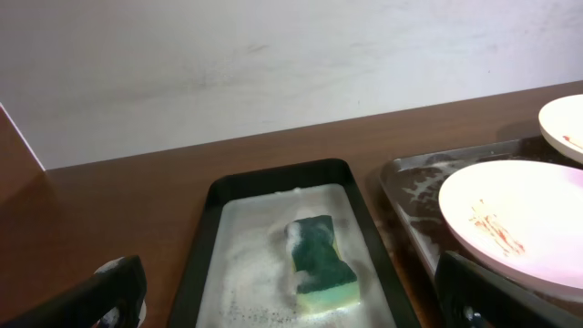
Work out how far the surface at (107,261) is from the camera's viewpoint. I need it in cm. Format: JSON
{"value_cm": 36.3}
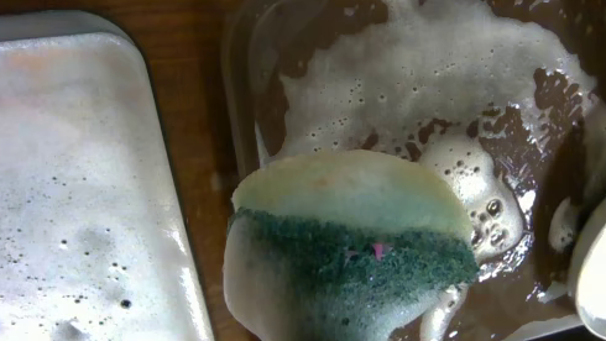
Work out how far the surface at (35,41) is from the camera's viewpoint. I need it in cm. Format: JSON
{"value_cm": 19.9}
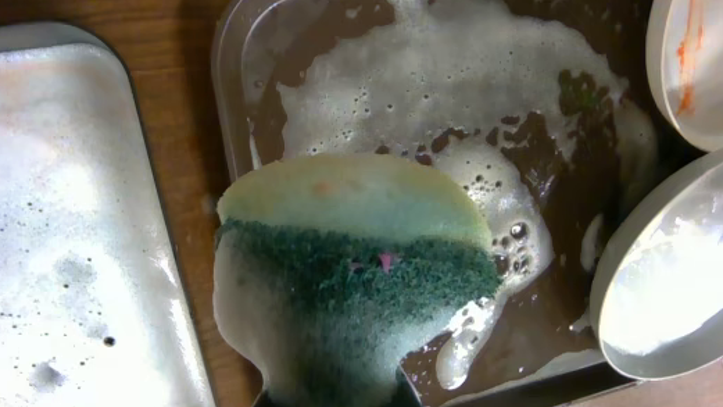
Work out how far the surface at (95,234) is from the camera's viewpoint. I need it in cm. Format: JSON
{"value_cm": 21.5}
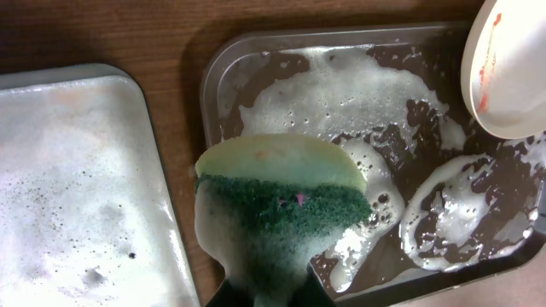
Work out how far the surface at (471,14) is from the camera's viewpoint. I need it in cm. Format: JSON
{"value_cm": 25.9}
